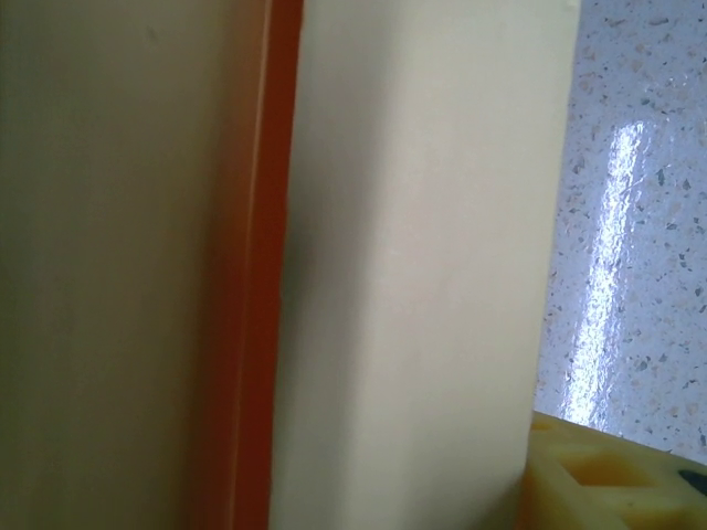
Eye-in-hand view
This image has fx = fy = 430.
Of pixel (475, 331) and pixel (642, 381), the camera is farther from pixel (642, 381).
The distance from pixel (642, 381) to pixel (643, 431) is 0.02 m.
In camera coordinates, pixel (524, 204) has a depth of 0.06 m.
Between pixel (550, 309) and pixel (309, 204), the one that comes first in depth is pixel (309, 204).
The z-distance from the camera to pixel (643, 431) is 0.16 m.
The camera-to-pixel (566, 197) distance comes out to 0.16 m.
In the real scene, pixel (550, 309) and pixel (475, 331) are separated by 0.12 m, point to point.
